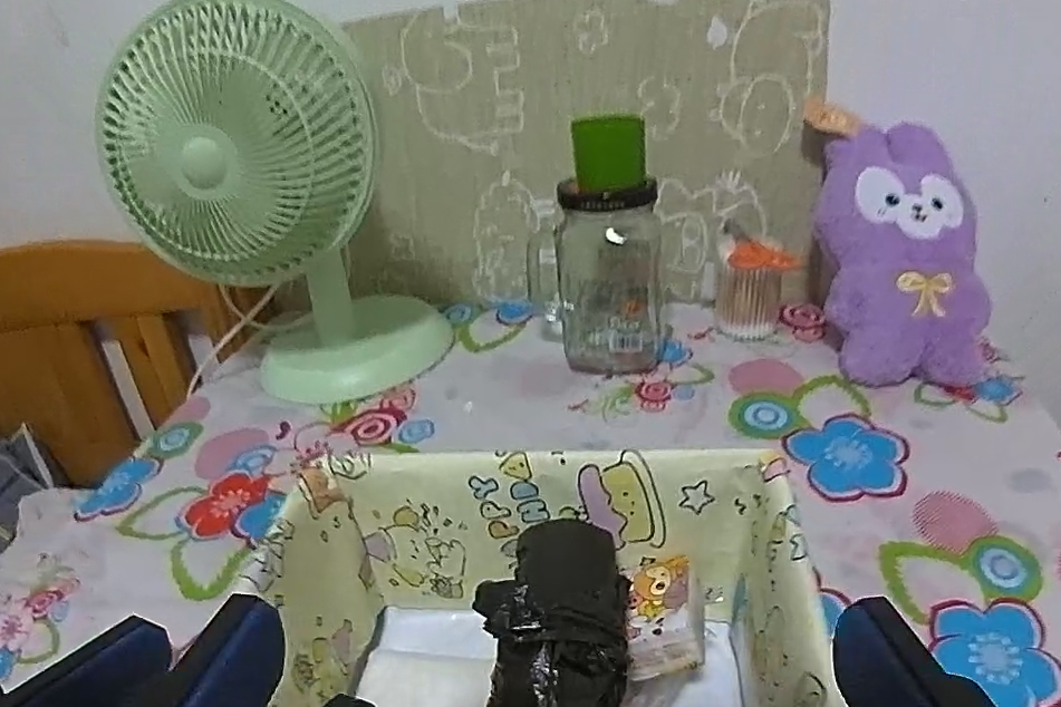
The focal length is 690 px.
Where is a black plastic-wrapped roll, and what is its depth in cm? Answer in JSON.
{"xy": [558, 650], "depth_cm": 21.2}
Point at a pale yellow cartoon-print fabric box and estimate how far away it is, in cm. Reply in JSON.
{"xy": [452, 528], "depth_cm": 28.2}
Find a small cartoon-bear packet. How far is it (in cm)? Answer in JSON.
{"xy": [664, 611], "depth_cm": 24.5}
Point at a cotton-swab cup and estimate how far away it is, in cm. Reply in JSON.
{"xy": [750, 293], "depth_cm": 52.3}
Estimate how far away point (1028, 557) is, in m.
0.31
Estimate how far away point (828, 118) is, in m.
0.49
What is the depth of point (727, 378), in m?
0.49
